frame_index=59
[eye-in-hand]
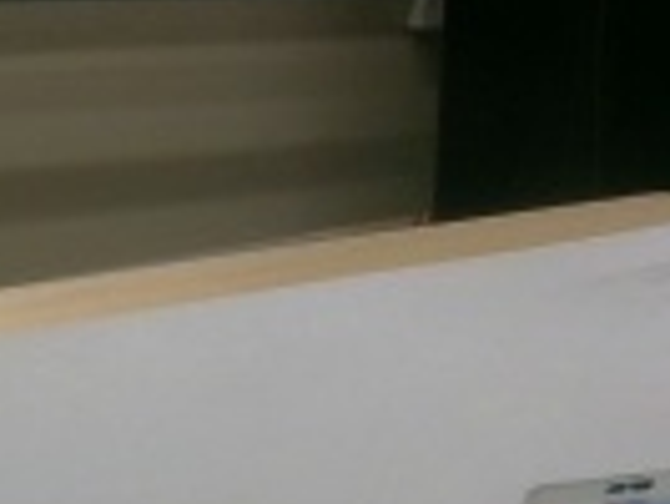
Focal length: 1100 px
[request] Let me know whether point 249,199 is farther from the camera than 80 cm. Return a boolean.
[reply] True
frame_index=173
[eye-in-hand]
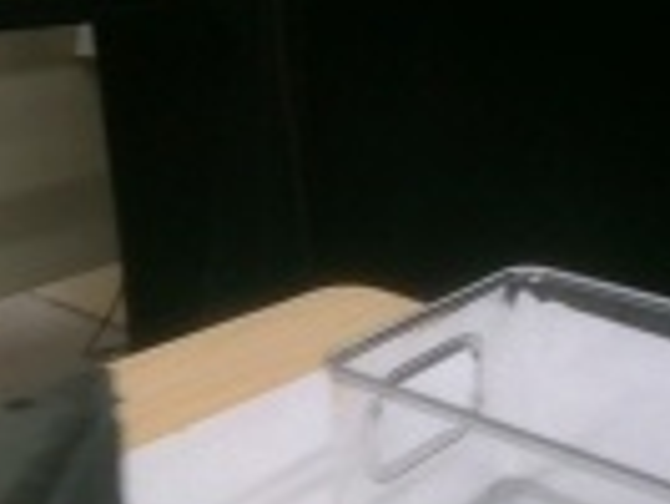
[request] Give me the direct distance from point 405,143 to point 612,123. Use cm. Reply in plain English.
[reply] Point 405,143 and point 612,123 sit about 27 cm from each other.
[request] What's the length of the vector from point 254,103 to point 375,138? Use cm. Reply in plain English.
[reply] Taking depth into account, point 254,103 and point 375,138 are 17 cm apart.
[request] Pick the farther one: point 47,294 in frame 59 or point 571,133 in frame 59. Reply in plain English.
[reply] Comparing point 571,133 in frame 59 and point 47,294 in frame 59, the more distant object is point 571,133 in frame 59.
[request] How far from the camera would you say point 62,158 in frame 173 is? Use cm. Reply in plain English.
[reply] From the lens, point 62,158 in frame 173 is about 170 cm away.
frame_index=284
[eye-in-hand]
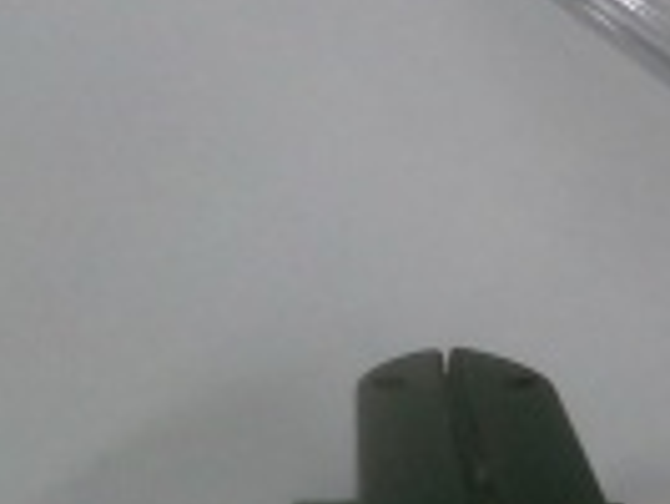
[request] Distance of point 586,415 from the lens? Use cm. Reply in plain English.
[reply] The distance between the camera and point 586,415 comes out to 12 cm.
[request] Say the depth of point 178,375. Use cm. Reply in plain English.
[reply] From the lens, point 178,375 is about 12 cm away.
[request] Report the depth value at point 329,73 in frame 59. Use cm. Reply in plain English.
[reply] Point 329,73 in frame 59 appears at a camera distance of 185 cm.
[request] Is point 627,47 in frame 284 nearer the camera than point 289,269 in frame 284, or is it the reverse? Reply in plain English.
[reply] Out of point 627,47 in frame 284 and point 289,269 in frame 284, closest to the camera is point 289,269 in frame 284.
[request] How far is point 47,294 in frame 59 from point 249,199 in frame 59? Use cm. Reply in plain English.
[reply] The real-world distance between point 47,294 in frame 59 and point 249,199 in frame 59 is approximately 132 cm.
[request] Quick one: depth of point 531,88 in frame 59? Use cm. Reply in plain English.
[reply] The distance between the lens and point 531,88 in frame 59 is 152 cm.
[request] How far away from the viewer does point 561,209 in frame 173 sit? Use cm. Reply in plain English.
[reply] The range from the camera to point 561,209 in frame 173 is 110 cm.
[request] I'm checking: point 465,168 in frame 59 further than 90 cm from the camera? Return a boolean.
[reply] True
